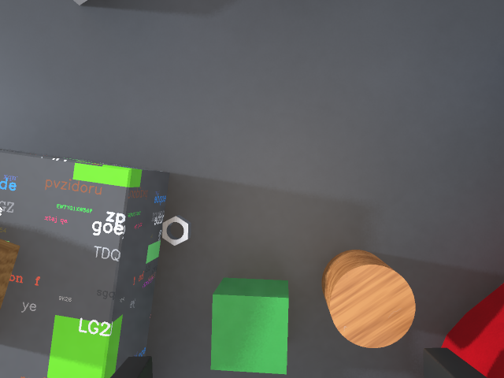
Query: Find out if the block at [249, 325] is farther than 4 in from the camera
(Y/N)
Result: Y.
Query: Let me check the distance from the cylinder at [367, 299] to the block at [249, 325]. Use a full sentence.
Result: In the real scene, the cylinder at [367, 299] and the block at [249, 325] are separated by 2.0 in, point to point.
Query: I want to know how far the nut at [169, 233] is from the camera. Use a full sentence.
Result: The nut at [169, 233] appears at a camera distance of 8.3 in.
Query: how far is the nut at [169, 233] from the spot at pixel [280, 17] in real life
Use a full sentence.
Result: Measured point to point, the spot at pixel [280, 17] and the nut at [169, 233] are 4.8 in apart.
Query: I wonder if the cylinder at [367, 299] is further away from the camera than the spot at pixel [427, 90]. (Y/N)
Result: N.
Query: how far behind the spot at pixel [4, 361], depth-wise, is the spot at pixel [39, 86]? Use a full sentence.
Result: From the viewpoint, the spot at pixel [39, 86] is farther than the spot at pixel [4, 361] by approximately 2.1 in.
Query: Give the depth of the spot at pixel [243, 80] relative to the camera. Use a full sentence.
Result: The spot at pixel [243, 80] is at a depth of 8.3 in.
